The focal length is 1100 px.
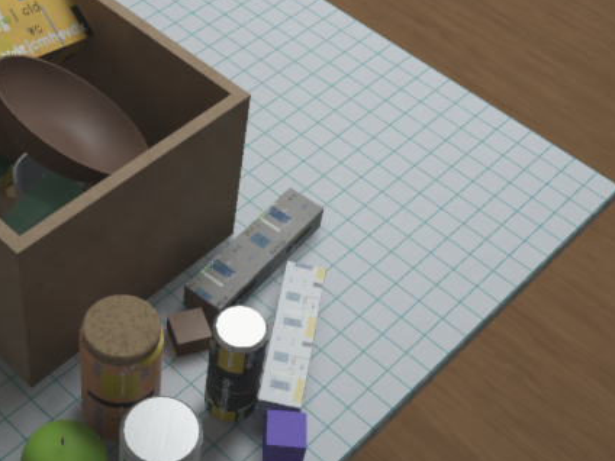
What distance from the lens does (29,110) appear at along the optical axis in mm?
1120

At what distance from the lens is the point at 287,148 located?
136.6 cm

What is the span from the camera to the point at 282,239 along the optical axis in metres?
1.225

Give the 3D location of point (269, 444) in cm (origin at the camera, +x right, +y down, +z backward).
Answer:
(-3.7, 20.4, -105.5)

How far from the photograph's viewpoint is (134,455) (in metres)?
0.950

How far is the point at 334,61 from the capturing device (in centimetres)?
148.3

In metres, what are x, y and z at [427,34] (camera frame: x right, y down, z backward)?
(0.286, -0.471, -2.653)

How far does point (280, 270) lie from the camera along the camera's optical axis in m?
1.242

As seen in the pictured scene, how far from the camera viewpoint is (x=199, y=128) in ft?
3.478

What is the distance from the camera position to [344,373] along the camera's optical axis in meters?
1.165

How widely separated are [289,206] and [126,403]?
0.340 metres

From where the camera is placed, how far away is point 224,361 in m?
1.026

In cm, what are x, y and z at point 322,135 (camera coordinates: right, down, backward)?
(1.9, -12.0, -138.9)
